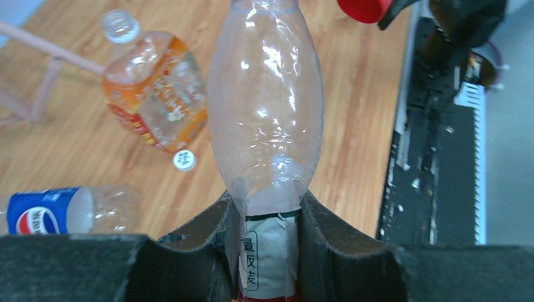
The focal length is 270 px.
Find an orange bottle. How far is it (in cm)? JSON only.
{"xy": [154, 87], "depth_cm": 31.5}
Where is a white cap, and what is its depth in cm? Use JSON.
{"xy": [184, 160], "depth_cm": 38.6}
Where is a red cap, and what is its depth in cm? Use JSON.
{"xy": [360, 14], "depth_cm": 16.6}
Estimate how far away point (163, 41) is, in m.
0.30
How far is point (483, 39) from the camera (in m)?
0.37
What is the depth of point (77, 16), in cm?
52.5
